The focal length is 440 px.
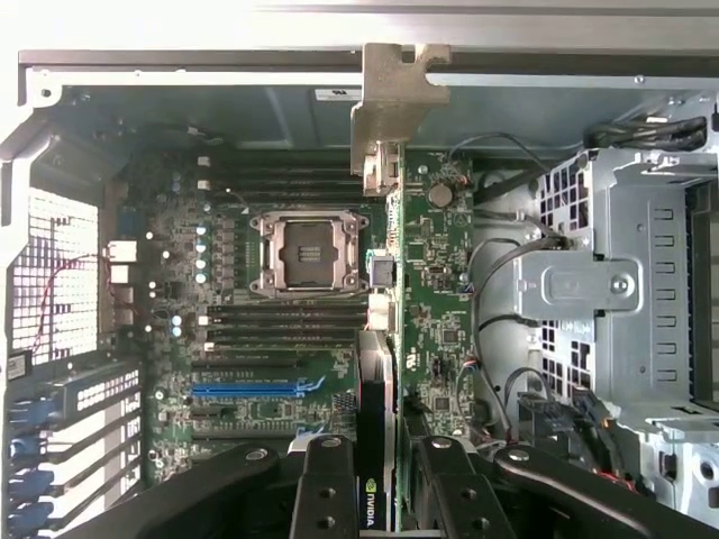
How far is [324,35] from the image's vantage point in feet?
1.344

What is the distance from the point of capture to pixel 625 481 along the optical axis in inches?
11.62

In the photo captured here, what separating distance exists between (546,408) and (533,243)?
0.396 feet

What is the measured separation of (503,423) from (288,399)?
0.182 m

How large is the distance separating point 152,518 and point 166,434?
345 millimetres

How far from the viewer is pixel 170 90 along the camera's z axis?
0.821 feet

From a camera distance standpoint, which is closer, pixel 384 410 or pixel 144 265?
pixel 384 410

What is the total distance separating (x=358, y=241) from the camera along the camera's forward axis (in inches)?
15.17

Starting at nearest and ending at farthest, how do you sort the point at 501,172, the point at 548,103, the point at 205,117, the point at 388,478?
1. the point at 388,478
2. the point at 548,103
3. the point at 205,117
4. the point at 501,172

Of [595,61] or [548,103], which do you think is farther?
[548,103]

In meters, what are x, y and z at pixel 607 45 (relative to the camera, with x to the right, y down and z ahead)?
(0.233, -0.215, 0.409)

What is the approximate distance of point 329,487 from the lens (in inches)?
3.35

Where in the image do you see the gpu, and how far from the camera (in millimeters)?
(375, 381), 132 millimeters

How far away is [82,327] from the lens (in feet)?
1.063

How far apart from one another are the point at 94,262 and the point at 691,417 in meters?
0.436

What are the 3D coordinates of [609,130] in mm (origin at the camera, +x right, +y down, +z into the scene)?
(186, -107, 324)

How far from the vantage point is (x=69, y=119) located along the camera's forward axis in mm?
264

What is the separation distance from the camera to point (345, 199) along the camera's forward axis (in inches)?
15.14
